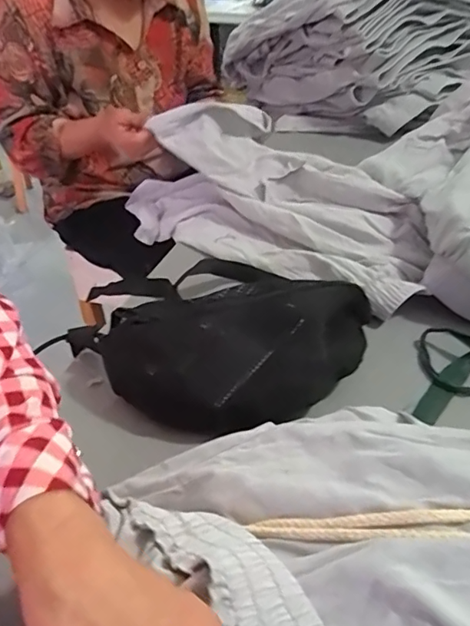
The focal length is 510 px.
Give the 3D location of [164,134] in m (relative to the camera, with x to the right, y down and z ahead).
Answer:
(-0.103, -0.261, 0.747)

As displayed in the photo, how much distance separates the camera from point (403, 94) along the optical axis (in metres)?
0.92

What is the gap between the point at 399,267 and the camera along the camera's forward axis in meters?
0.60

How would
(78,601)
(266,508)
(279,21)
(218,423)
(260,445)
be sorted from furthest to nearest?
(279,21)
(218,423)
(260,445)
(266,508)
(78,601)

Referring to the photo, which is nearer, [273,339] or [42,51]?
[273,339]

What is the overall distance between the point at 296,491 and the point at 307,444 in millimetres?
38

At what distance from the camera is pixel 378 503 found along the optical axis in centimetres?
30.6

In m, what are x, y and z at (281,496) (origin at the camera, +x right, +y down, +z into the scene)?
(0.030, 0.119, 0.331)

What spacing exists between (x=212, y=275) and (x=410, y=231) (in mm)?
265

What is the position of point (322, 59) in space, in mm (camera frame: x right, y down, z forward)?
(167, -486, 981)

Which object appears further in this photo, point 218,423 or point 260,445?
point 218,423

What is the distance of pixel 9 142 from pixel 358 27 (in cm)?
64.0

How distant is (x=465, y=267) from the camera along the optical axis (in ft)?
1.76

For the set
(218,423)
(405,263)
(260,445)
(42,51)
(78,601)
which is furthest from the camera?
(42,51)

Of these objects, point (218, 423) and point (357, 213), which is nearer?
point (218, 423)

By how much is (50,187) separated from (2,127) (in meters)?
0.17

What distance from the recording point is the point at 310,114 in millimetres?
1029

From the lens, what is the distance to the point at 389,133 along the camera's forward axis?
960mm

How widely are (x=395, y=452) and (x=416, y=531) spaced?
0.06m

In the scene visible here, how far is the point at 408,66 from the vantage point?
92.2 cm

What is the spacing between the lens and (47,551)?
209 mm

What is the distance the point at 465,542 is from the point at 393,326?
12.44 inches

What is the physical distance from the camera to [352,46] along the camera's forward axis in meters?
0.89
